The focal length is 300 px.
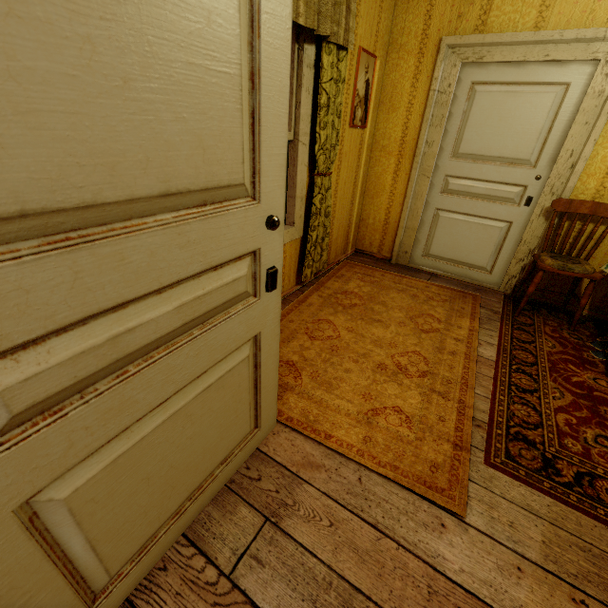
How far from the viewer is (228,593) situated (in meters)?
1.13

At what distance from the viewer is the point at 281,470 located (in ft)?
5.08

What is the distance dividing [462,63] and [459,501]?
3.77m

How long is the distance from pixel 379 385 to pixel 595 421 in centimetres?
138

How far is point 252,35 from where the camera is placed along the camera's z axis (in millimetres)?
792

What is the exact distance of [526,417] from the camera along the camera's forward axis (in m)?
1.95

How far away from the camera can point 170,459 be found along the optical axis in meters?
1.04

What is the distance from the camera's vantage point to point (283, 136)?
997mm

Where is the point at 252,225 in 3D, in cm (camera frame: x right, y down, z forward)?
(-17, -26, 101)

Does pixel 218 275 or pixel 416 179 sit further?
pixel 416 179

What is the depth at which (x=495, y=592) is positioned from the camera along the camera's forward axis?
1191 mm

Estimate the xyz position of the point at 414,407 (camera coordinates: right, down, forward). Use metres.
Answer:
(0.71, 0.66, 1.95)

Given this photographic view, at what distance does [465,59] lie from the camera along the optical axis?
9.70ft

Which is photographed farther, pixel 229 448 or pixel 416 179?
pixel 416 179

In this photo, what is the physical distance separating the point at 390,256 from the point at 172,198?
374 cm

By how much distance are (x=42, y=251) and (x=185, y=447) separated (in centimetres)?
82

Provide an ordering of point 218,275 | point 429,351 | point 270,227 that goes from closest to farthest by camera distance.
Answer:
1. point 218,275
2. point 270,227
3. point 429,351

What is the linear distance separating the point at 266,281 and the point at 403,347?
169cm

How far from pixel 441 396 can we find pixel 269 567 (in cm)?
142

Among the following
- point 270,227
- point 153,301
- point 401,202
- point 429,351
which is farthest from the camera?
point 401,202

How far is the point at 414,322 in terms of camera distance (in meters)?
2.83

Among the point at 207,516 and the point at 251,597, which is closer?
the point at 251,597

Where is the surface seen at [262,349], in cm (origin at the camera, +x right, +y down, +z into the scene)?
(-18, 20, 133)
